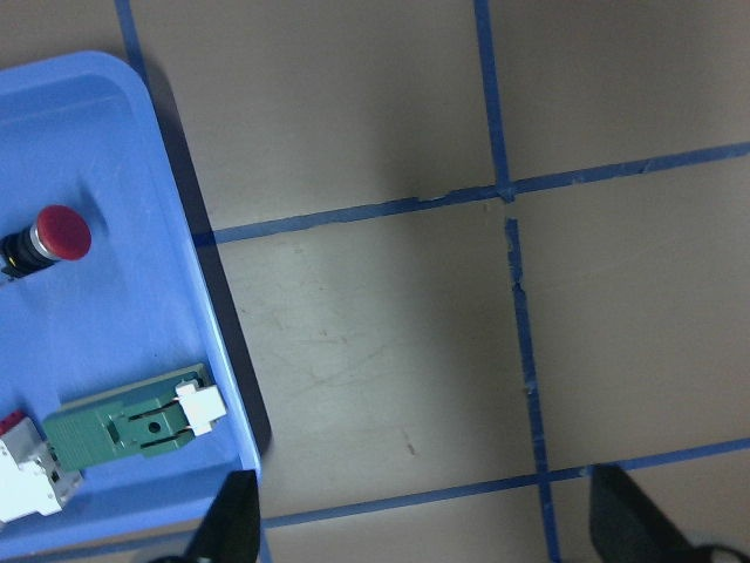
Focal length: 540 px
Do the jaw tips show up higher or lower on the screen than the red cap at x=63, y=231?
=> In the camera image, the jaw tips appear lower than the red cap at x=63, y=231.
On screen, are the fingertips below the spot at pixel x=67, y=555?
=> No.
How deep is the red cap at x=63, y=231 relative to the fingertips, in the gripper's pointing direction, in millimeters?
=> Roughly 201 millimeters ahead of the tips.
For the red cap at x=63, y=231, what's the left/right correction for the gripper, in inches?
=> I'd say 8.6 inches to the left.
